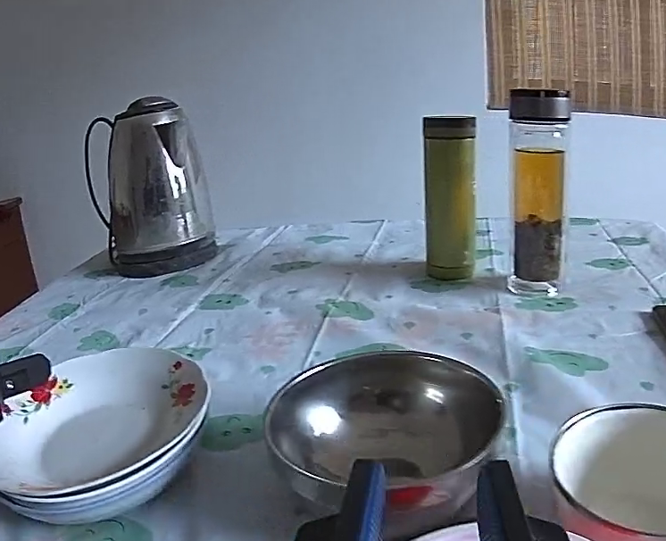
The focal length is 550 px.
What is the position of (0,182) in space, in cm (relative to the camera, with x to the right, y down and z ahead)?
(-167.4, -47.6, 235.6)

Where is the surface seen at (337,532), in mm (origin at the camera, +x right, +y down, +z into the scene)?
(0, 44, 86)

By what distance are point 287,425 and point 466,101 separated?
1.71 m

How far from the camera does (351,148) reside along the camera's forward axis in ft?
6.34

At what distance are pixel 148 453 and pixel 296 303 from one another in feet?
0.92

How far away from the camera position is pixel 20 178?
7.590ft

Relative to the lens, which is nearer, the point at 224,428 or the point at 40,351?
the point at 224,428

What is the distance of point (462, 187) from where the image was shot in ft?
1.93

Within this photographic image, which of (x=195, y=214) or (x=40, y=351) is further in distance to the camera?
(x=195, y=214)

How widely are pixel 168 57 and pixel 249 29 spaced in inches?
13.79

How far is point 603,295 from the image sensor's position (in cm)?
53.0

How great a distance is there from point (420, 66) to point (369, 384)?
167.6cm

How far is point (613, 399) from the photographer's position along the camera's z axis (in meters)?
0.35

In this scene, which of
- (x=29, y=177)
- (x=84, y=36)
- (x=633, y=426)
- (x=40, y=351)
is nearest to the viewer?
(x=633, y=426)

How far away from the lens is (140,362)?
408mm

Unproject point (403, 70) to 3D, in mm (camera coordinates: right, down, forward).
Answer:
(224, -699, 1807)

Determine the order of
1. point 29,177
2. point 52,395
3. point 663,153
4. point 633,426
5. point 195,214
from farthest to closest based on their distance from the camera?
point 29,177 → point 663,153 → point 195,214 → point 52,395 → point 633,426

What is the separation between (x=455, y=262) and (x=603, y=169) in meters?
1.46

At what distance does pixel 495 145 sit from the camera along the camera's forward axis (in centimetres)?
182.2

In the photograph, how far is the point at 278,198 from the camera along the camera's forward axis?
6.754ft

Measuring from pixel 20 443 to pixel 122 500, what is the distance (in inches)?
5.15

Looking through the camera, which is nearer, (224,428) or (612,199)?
(224,428)

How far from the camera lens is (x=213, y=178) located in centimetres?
208.5
